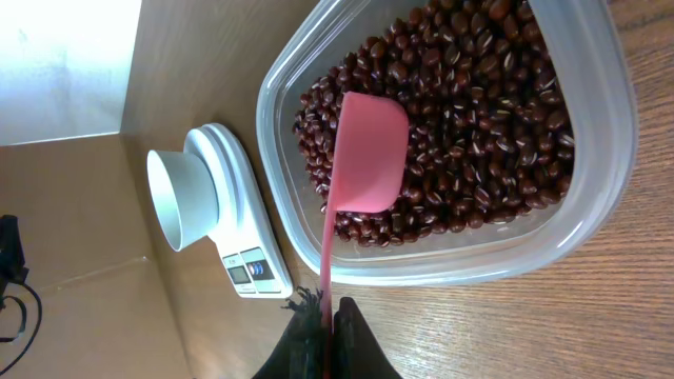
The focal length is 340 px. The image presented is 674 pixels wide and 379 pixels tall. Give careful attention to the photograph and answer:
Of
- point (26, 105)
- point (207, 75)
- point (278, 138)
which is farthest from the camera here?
point (26, 105)

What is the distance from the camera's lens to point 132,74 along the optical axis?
773mm

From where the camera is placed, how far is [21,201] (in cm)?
94.2

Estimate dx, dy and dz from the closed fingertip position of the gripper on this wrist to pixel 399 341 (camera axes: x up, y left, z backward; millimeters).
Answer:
(-81, -50, -164)

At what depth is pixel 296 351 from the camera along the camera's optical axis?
0.206 ft

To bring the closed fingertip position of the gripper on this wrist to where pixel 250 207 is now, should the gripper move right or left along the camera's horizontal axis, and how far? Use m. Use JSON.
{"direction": "left", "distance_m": 0.089}

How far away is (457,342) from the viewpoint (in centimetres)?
21.5

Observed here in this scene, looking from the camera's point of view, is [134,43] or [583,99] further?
[134,43]

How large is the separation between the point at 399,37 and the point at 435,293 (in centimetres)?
15.7

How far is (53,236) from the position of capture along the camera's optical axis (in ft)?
3.151

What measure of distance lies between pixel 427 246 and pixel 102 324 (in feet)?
3.736

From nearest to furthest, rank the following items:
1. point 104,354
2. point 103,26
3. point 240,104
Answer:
point 240,104
point 103,26
point 104,354

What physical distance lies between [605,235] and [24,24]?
0.820 meters

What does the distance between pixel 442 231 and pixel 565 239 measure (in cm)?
6.2

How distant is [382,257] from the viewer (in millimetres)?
157

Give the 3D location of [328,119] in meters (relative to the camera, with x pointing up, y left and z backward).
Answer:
(0.036, 0.003, -0.179)

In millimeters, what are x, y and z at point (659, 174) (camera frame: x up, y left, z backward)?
(5, -120, -125)

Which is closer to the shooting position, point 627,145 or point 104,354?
point 627,145

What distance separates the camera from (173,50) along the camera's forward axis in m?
0.515

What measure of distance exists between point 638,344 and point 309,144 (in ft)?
0.574

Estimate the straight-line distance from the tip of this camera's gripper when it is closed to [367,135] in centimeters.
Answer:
5.8

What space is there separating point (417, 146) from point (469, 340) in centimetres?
13.2

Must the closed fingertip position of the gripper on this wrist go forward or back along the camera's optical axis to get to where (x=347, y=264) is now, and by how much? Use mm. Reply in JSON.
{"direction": "forward", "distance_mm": 74}

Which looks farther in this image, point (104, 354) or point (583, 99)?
point (104, 354)

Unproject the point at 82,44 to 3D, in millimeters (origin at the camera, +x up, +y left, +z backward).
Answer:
(280, 488, -656)

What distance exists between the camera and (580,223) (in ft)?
0.279

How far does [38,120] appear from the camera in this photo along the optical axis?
2.905 feet
